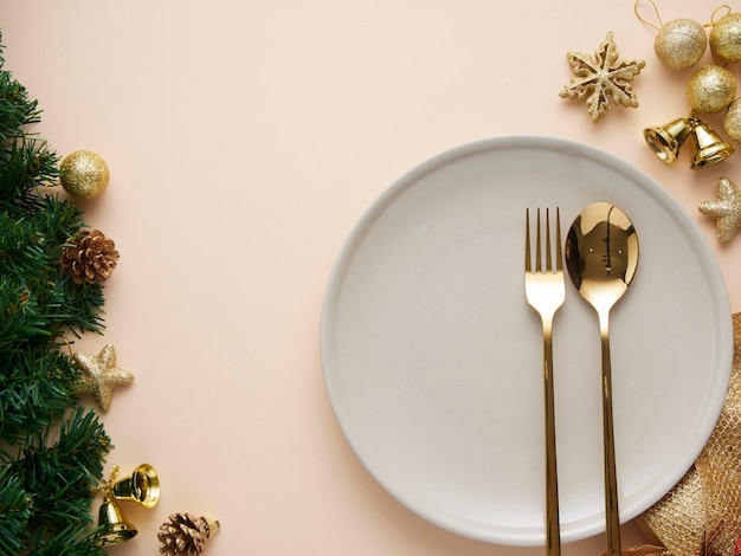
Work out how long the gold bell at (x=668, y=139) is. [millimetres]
31 millimetres.
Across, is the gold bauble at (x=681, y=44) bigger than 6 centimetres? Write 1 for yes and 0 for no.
0
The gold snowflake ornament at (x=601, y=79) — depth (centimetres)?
74.0 centimetres.
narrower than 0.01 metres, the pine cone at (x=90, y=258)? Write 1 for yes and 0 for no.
0
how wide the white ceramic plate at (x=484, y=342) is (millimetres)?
257 millimetres.
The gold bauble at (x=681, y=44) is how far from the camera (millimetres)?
729 millimetres.
